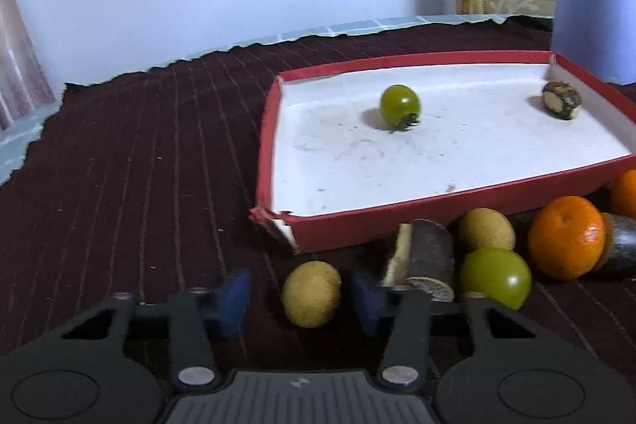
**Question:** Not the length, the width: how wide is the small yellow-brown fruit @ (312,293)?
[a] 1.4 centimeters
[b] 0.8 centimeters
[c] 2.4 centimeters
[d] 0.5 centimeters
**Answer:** c

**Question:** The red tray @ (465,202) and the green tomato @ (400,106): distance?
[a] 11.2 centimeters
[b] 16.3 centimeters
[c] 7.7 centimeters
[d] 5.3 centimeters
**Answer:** a

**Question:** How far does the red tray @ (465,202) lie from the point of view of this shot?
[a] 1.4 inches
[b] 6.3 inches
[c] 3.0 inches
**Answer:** b

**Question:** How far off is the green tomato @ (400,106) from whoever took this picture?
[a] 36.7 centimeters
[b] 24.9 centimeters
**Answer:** b

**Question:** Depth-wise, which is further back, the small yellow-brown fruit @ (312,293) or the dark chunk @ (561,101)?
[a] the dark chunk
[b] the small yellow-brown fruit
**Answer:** a

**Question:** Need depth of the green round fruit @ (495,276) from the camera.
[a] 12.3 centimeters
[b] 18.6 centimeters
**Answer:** a

